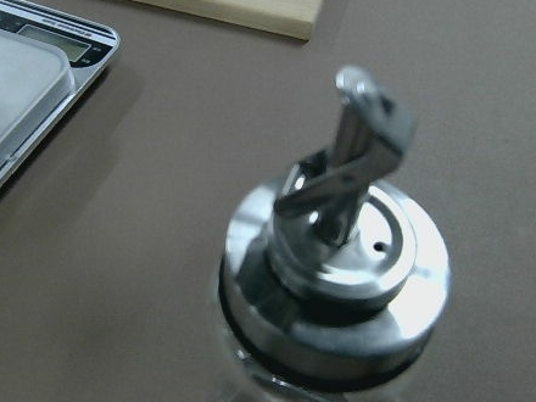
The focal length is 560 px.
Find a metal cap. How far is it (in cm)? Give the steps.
Location: (335, 272)
Opposite edges: (267, 183), (440, 313)
Span in pixels = sqrt((440 - 267)**2 + (313 - 183)**2) = 216 px
Physical span ~ 4.9 cm
Distance from the camera = focal length * physical span / span in pixels = 560 * 4.9 / 216 = 12.7 cm
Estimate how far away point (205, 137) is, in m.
0.372
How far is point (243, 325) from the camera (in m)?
0.124
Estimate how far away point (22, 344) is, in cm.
28.0
